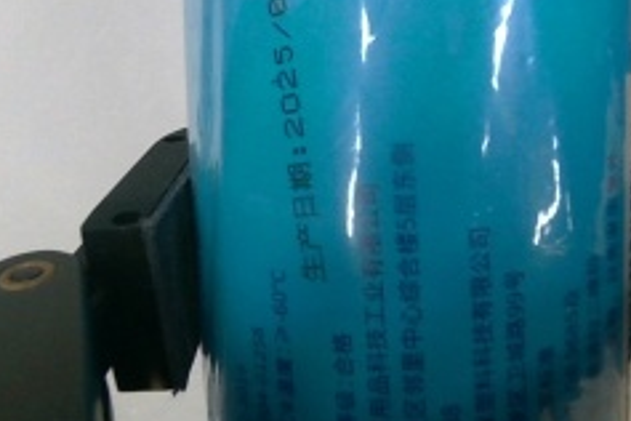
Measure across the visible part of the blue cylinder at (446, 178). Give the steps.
True size ≈ 5.6 cm
Edges: (193, 178), (629, 178)
Apparent size = 629 − 193 = 436 px
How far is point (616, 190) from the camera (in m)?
0.07
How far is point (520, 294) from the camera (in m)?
0.07
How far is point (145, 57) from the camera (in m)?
0.22
